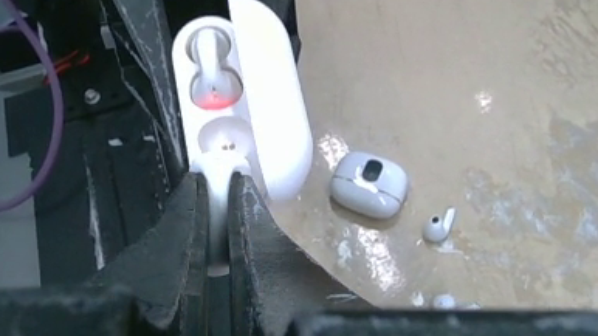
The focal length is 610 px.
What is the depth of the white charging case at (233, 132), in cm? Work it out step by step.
Actual span ~ 3.6 cm
Edges: (186, 141), (307, 118)
Span in pixels = sqrt((307 - 186)**2 + (141 - 118)**2) = 123 px
Distance = focal length * actual span / span in pixels = 610 * 3.6 / 123 = 17.9 cm
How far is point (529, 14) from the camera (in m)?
0.531
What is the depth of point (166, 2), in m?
0.239
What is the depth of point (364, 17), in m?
0.557
